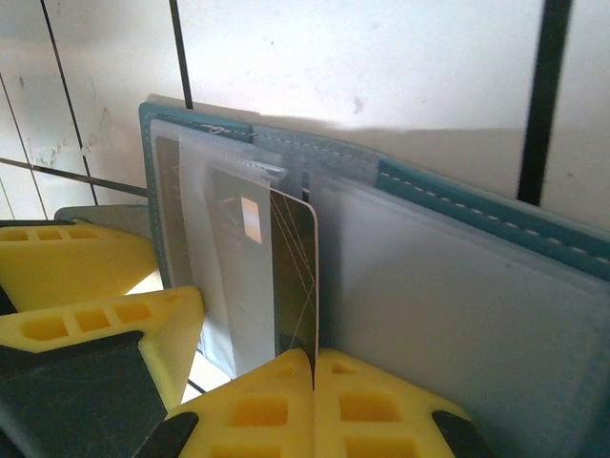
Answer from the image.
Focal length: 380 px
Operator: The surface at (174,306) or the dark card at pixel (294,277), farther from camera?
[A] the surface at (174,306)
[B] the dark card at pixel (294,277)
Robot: A
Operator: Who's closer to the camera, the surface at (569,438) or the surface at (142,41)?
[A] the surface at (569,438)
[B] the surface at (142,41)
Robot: A
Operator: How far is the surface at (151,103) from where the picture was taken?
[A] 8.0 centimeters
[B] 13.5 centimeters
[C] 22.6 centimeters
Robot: B
